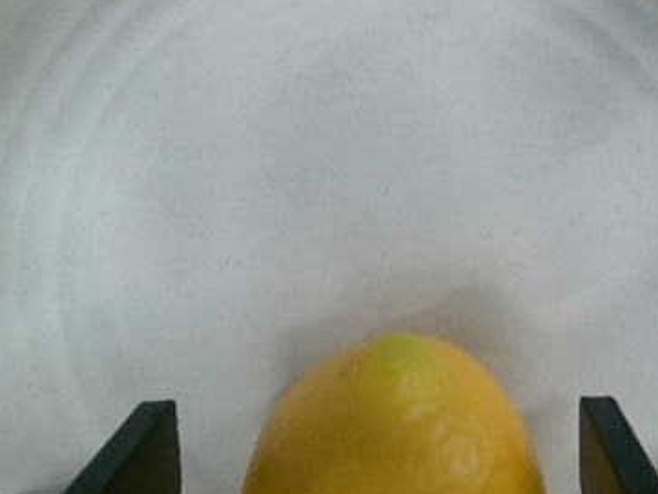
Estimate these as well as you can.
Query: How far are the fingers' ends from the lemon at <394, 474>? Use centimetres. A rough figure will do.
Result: 4 cm
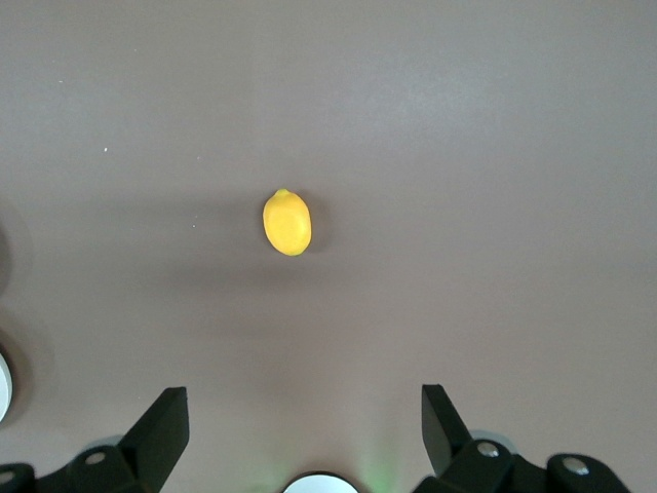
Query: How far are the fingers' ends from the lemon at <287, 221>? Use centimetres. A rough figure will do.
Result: 36 cm
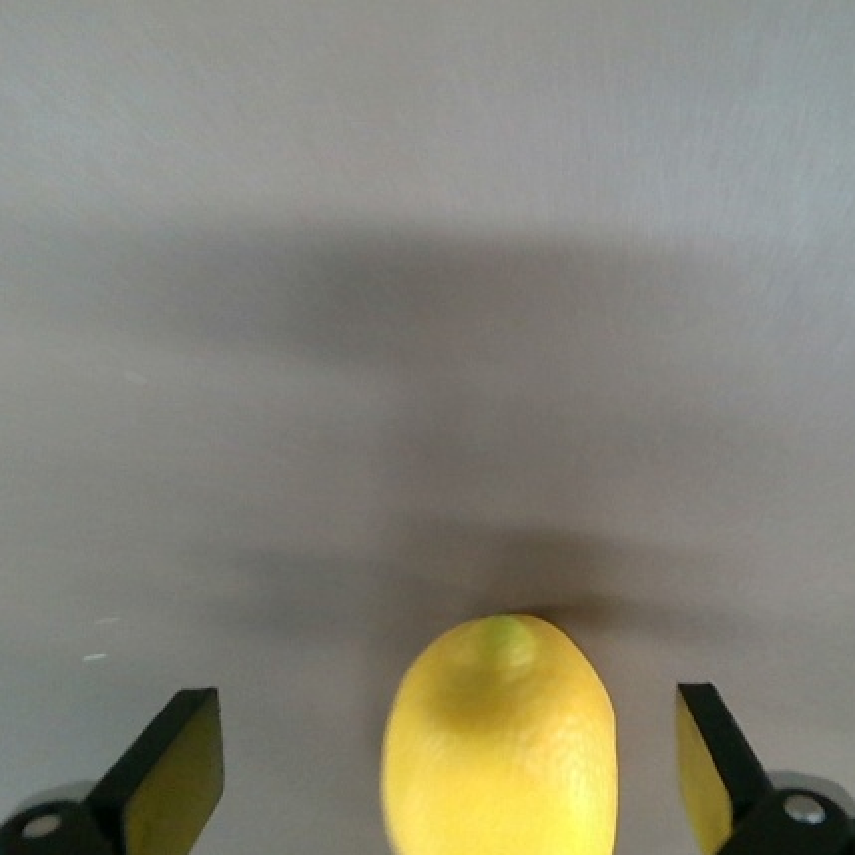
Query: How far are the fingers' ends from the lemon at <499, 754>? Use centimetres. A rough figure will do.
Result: 3 cm
